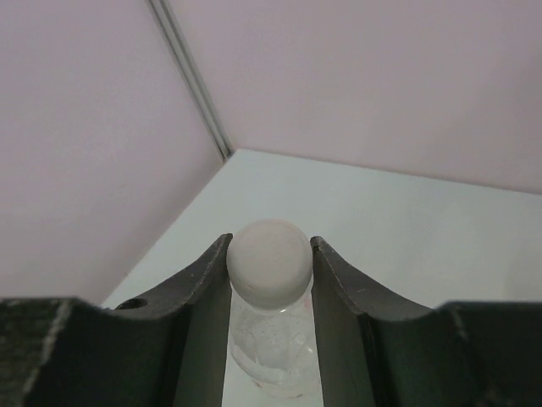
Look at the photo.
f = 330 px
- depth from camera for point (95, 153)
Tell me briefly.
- Around 0.652 m.
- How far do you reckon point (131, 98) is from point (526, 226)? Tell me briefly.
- Just about 0.766 m.
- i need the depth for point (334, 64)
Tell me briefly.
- Close to 0.591 m.
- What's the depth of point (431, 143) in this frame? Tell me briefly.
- Estimated at 0.604 m.
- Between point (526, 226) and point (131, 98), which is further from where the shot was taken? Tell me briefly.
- It's point (131, 98).
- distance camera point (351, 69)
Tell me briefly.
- Looks like 0.581 m.
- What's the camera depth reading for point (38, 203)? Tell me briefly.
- I'd estimate 0.587 m.
